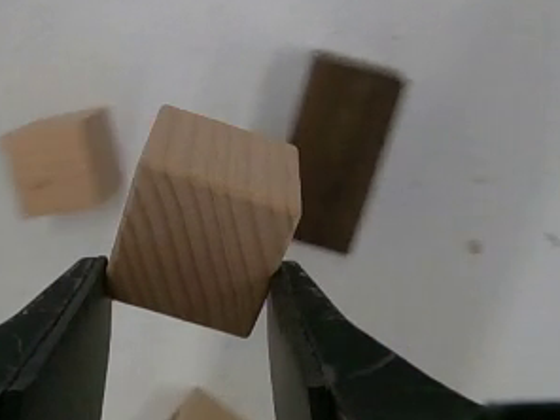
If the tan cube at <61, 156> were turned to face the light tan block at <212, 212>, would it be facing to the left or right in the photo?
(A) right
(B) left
A
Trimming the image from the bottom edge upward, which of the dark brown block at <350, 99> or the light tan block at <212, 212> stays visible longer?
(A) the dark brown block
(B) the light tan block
A
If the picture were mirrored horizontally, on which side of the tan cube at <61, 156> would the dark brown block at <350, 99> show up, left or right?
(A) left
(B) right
A
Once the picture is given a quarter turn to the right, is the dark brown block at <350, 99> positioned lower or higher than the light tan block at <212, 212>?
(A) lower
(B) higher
A
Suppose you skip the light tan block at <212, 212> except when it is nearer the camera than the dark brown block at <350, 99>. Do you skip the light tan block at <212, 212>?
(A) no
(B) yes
A
